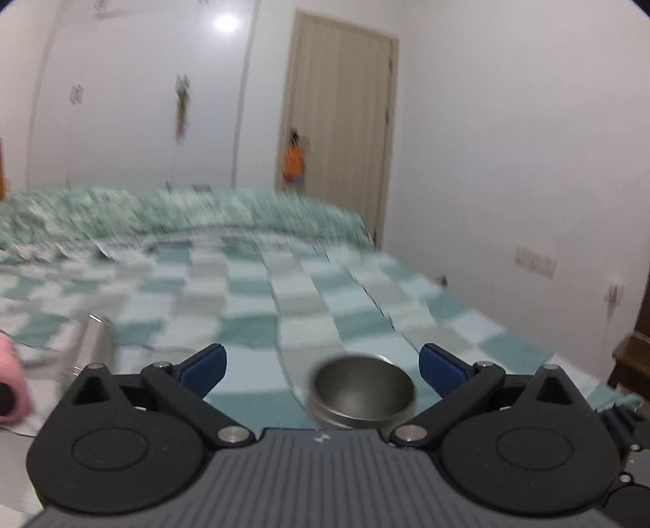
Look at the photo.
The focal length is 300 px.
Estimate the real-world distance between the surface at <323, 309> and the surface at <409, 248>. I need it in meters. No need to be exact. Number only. 1.7
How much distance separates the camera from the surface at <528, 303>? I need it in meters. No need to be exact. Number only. 1.3
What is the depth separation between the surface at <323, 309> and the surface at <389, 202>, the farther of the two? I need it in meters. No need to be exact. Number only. 1.8
